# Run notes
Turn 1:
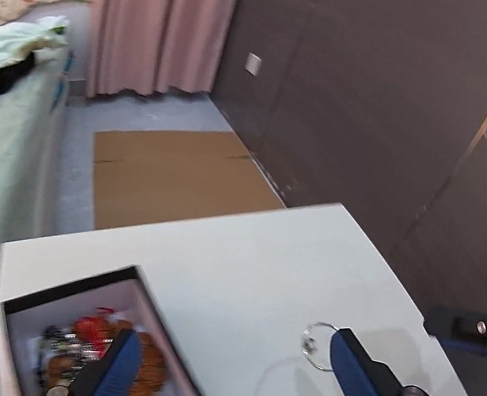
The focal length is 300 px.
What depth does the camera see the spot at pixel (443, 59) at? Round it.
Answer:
56 centimeters
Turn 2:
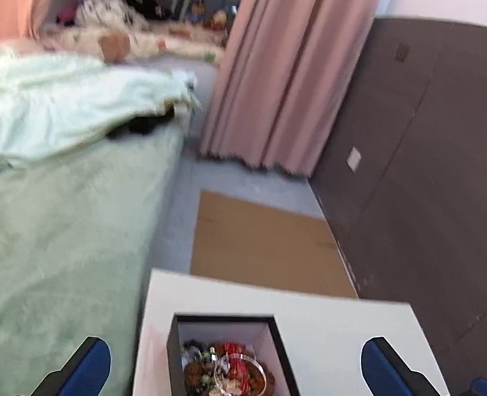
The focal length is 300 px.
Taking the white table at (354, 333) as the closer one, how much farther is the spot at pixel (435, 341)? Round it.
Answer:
30 centimeters
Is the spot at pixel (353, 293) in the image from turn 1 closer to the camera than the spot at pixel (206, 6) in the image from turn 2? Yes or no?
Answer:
yes
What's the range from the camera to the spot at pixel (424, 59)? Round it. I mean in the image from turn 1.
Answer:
60 centimeters
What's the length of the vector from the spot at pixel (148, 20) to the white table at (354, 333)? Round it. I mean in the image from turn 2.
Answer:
242 centimeters
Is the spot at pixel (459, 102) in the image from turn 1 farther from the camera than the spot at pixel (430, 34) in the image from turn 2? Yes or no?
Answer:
no
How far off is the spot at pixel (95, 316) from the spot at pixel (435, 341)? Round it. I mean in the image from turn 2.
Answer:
88 centimeters
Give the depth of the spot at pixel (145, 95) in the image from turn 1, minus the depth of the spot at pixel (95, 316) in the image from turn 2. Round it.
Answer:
124 centimeters
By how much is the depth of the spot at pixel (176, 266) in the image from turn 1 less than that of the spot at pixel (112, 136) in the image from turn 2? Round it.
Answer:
39 centimeters
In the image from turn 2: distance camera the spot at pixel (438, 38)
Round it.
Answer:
92 centimeters
